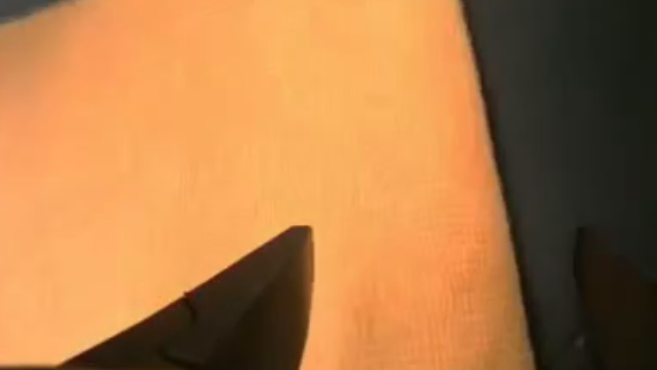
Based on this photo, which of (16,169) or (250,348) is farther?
(16,169)

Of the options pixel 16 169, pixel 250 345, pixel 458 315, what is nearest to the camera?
pixel 250 345

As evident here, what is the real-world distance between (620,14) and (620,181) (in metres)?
0.05

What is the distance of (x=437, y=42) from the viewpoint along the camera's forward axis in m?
0.15

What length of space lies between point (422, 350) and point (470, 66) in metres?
0.07

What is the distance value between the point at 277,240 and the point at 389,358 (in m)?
0.05

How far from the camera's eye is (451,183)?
137mm

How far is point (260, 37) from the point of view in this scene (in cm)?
17.0

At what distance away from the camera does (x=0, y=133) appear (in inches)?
7.88

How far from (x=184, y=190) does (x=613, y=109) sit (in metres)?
0.12

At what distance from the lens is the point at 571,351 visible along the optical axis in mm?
118

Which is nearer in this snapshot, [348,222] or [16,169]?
[348,222]

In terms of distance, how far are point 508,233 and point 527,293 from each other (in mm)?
15

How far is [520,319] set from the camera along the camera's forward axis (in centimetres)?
12.3

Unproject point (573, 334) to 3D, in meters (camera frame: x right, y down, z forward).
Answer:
(0.054, 0.033, 0.119)

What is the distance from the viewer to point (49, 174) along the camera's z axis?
0.19 meters

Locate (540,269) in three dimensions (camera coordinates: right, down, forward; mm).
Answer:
(50, 20, 126)

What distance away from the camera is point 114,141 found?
0.593 feet

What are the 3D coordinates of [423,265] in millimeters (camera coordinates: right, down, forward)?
(23, 19, 133)

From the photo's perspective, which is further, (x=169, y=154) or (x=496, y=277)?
(x=169, y=154)

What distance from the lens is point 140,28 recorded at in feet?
0.61

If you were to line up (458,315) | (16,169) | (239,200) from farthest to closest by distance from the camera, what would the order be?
(16,169)
(239,200)
(458,315)
